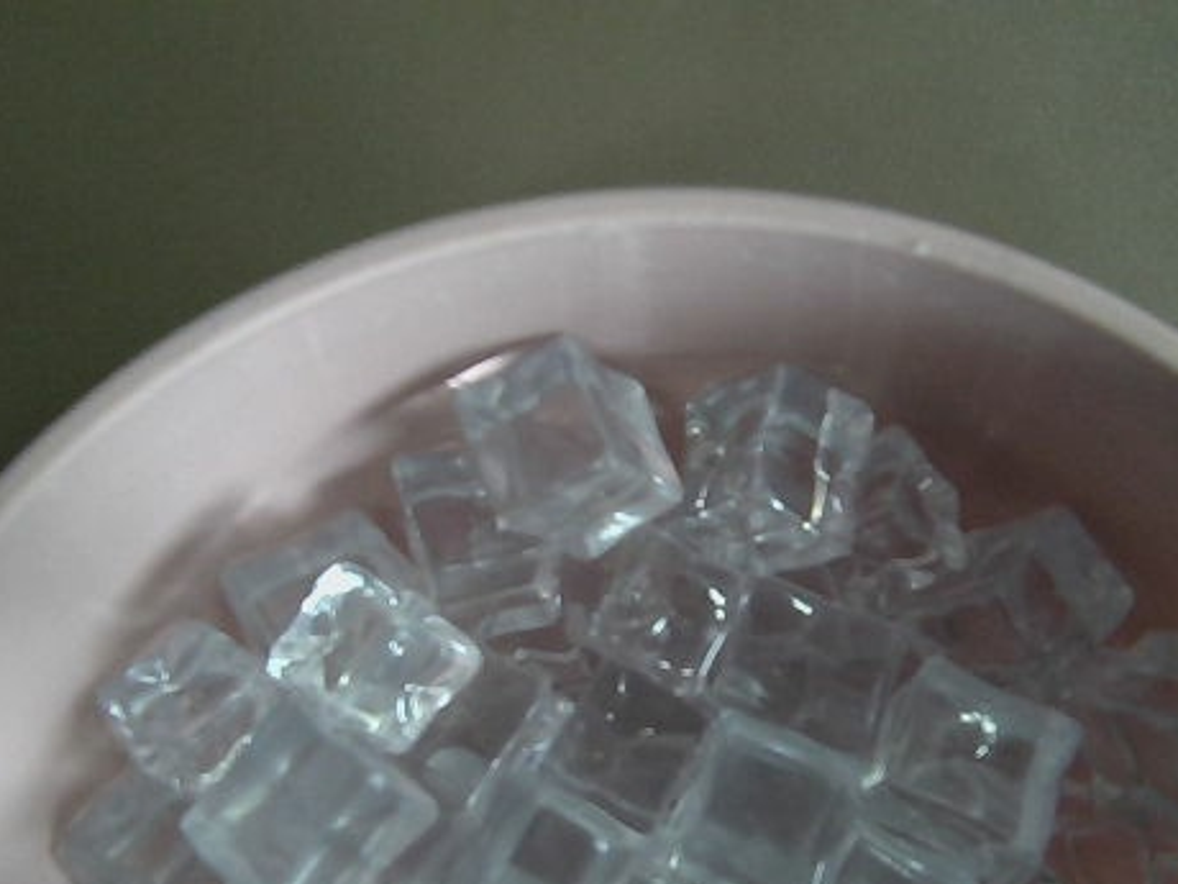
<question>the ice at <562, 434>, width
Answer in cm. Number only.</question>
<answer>2.6</answer>
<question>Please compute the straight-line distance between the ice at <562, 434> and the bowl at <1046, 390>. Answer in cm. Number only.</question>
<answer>6.1</answer>
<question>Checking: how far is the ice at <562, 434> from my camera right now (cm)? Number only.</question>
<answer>15.7</answer>
